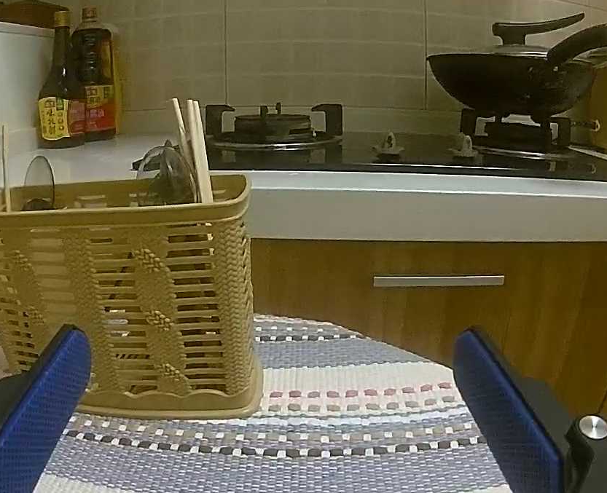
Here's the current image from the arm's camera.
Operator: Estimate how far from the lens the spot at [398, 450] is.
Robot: Around 24.1 centimeters.
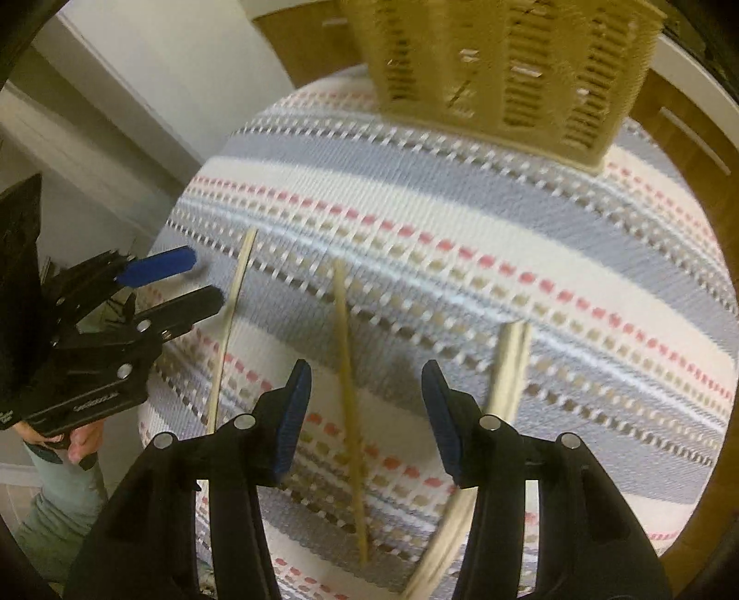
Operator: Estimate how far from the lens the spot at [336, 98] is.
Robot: Around 21.8 centimeters.
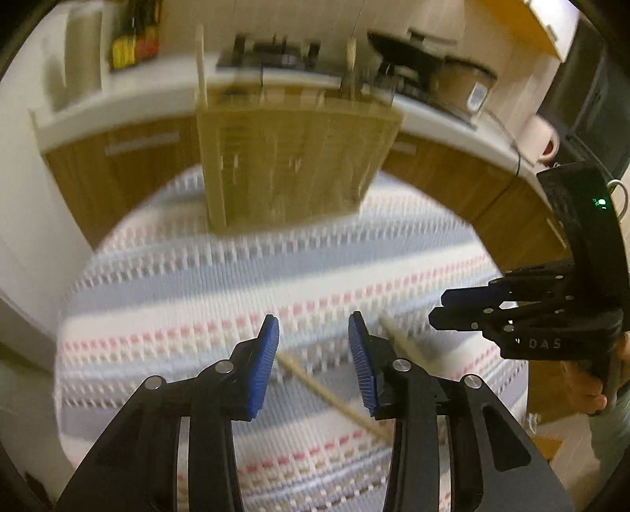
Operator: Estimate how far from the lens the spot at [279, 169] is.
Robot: Around 19.2 centimeters.
